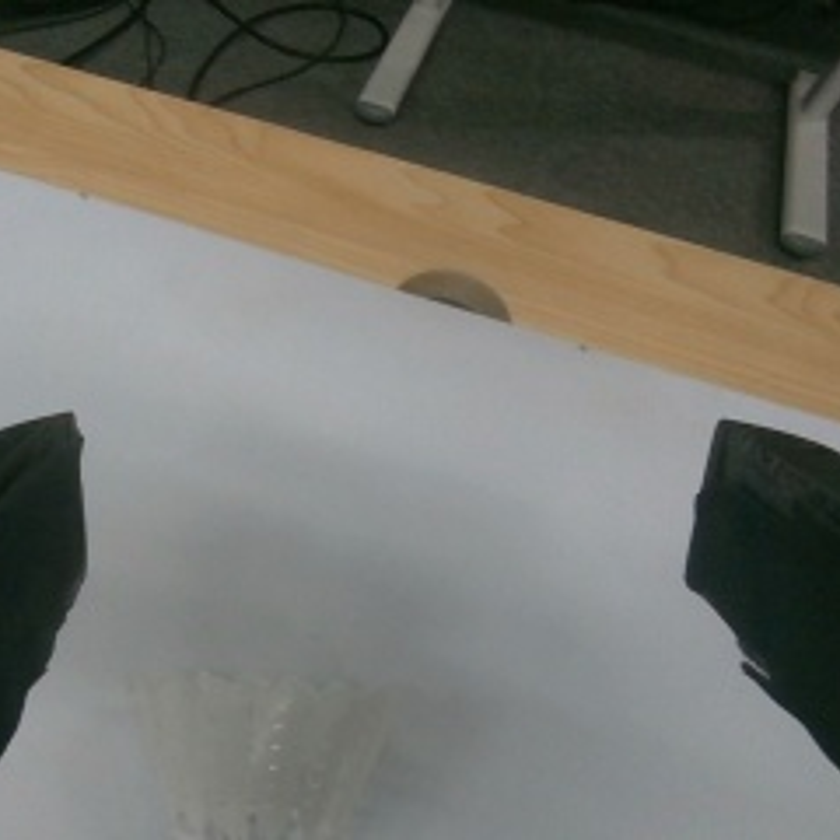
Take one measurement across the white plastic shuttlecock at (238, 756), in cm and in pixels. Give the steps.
Physical size ~ 5.8 cm
Endpoints: (159, 756), (376, 756)
Apparent size = 376 - 159 = 217 px
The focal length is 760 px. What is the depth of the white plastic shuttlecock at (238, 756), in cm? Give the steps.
Distance = focal length * physical size / apparent size = 760 * 5.8 / 217 = 20.3 cm
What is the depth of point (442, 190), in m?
0.354
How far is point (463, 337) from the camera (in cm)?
28.2
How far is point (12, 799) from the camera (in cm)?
19.2
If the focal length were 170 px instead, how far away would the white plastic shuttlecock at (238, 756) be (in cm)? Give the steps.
Distance = focal length * physical size / apparent size = 170 * 5.8 / 217 = 4.5 cm
